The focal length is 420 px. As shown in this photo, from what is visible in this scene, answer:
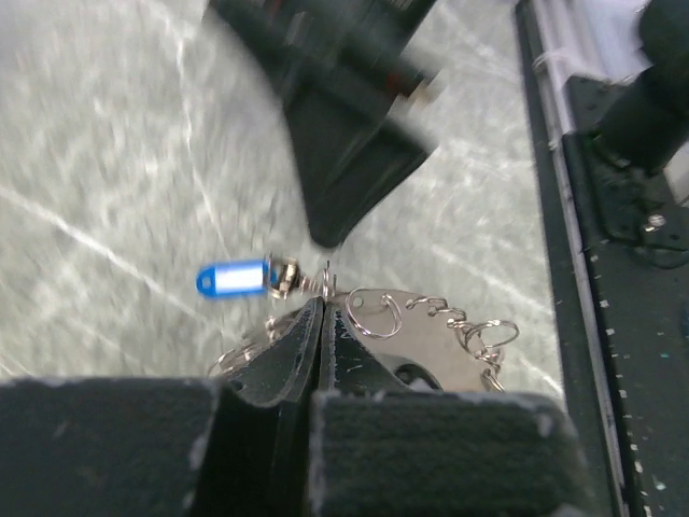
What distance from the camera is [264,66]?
0.160 metres

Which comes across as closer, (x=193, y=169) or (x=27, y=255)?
(x=27, y=255)

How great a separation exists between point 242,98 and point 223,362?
0.735 feet

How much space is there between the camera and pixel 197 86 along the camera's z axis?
1.151 feet

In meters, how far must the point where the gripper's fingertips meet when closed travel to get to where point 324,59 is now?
0.093

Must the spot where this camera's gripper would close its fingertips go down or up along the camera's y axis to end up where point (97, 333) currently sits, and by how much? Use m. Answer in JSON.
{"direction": "down", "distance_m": 0.023}

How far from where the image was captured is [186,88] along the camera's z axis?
0.348 m

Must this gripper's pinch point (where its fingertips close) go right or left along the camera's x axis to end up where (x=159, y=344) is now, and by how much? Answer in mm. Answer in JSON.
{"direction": "left", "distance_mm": 98}

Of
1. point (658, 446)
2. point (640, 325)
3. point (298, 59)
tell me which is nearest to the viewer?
point (298, 59)

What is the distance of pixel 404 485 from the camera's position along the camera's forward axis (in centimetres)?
2.9

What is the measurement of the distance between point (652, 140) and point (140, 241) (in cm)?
38.6

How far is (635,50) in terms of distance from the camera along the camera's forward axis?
475mm

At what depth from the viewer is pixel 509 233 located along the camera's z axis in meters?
0.314

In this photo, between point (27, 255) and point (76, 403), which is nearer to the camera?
point (76, 403)

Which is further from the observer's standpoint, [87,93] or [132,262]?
[87,93]

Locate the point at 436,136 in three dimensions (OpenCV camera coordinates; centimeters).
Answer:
(8.0, -10.6, 35.8)

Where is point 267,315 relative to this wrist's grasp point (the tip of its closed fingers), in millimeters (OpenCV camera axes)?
(-40, 15, 106)

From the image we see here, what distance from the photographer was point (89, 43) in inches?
14.23

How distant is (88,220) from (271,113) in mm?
161

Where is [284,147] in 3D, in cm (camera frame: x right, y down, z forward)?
(-4.6, -8.9, 32.9)

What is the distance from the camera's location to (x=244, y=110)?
1.129 feet

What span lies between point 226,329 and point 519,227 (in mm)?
223

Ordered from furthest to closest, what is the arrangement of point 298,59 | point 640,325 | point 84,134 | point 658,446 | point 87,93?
point 87,93
point 84,134
point 640,325
point 658,446
point 298,59

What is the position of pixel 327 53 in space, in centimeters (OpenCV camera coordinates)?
(-0.6, -7.8, 15.7)

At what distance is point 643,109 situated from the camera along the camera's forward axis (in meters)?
0.318

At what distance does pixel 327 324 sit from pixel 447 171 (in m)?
0.252

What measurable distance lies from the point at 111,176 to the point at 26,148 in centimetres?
6.6
